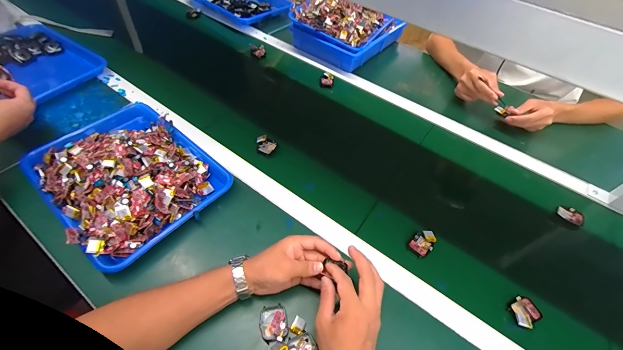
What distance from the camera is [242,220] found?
1.679ft

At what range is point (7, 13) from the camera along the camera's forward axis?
30.57 inches

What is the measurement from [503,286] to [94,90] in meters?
0.95

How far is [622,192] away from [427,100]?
0.45 metres

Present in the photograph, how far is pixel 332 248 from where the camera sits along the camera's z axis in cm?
41.0

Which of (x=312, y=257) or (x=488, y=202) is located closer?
(x=312, y=257)

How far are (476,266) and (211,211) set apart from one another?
0.48 meters

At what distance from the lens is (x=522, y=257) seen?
0.82m

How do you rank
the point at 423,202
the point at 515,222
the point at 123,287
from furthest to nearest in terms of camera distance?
1. the point at 423,202
2. the point at 515,222
3. the point at 123,287

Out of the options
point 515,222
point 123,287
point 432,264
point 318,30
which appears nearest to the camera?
point 123,287

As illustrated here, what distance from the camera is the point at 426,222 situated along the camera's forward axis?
1088mm

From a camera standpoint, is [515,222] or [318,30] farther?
[515,222]

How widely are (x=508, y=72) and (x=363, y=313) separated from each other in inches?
36.06

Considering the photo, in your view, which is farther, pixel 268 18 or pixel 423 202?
pixel 423 202

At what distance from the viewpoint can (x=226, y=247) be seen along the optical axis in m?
0.48

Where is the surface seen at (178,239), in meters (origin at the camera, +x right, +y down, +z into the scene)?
(-0.220, 0.106, 0.480)

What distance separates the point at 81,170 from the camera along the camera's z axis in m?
0.49

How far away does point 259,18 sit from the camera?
938 millimetres

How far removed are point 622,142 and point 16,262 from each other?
1.44m

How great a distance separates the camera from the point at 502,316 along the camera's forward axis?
45.9cm

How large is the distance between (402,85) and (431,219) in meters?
0.52

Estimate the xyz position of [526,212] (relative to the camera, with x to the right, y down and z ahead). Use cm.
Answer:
(66.3, 11.6, 89.4)

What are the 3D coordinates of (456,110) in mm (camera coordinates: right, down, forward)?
(403, -179, 809)
